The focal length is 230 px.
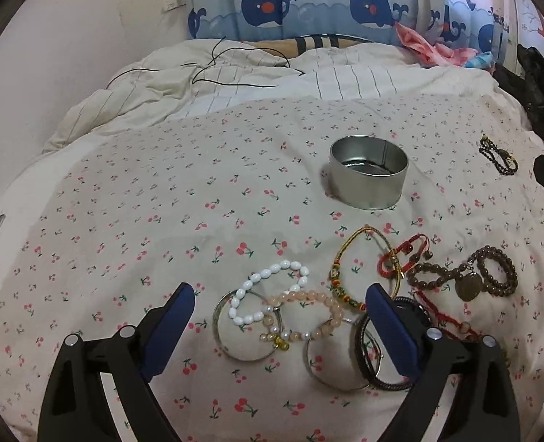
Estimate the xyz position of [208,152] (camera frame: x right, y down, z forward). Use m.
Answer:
(-0.111, -0.120, 0.370)

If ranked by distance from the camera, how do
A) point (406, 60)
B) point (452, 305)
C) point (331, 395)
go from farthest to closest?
point (406, 60) → point (452, 305) → point (331, 395)

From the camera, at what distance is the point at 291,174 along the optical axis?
29.4 cm

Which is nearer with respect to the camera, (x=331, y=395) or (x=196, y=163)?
(x=331, y=395)

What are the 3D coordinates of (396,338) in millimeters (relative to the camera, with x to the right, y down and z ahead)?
(50, 47, 72)

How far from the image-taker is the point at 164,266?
21.3 cm

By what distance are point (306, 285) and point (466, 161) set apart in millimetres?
342

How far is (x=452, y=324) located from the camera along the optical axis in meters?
0.14

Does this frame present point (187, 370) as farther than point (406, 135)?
No

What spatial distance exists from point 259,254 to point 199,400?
0.15 metres

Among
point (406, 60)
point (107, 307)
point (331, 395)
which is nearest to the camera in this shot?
point (331, 395)

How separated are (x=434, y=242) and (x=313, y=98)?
1.351 ft

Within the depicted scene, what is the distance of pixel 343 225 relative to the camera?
0.23 meters

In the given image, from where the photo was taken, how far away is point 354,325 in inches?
6.27

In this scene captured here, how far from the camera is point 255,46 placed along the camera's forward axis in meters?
0.70

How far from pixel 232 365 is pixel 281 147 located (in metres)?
0.30

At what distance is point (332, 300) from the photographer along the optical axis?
0.582ft

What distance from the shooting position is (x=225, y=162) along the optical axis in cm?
34.1

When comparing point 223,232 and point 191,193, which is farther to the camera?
point 191,193

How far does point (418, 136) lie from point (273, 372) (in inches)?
16.50

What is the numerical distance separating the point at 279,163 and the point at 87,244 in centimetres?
29.7

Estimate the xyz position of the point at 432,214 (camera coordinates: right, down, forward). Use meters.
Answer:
(0.187, -0.009, 0.215)

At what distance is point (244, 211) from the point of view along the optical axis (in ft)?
0.81
